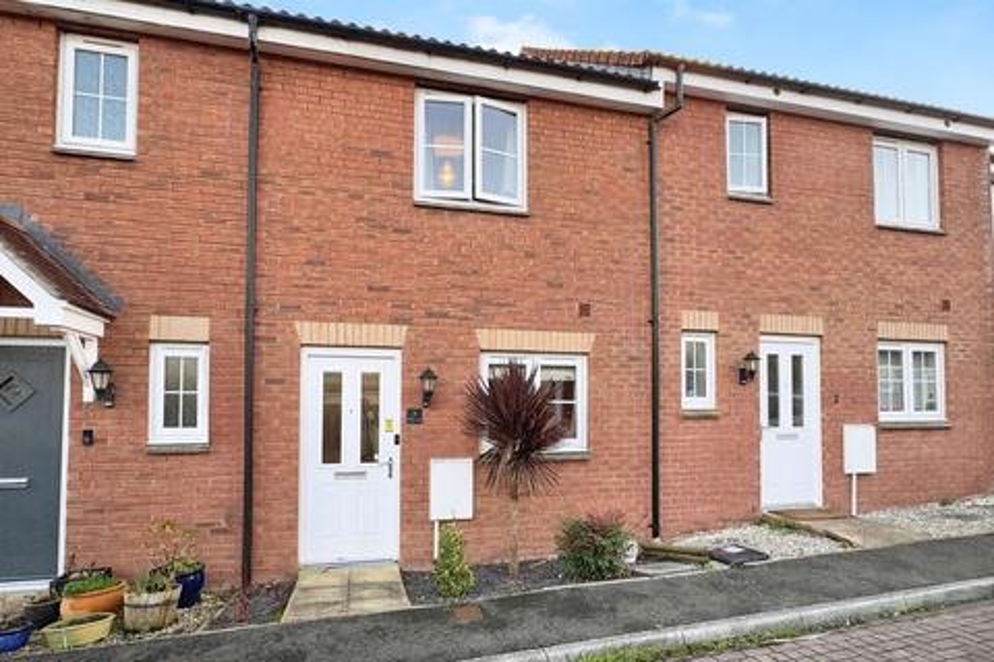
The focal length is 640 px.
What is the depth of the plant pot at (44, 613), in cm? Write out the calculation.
Edge pixels: (24, 614), (60, 614)
Actual size ≈ 30.5 cm
Size in the image = 60 − 24 = 36 px
Depth = focal length × actual size / size in the image = 640 × 30.5 / 36 = 542.2 cm
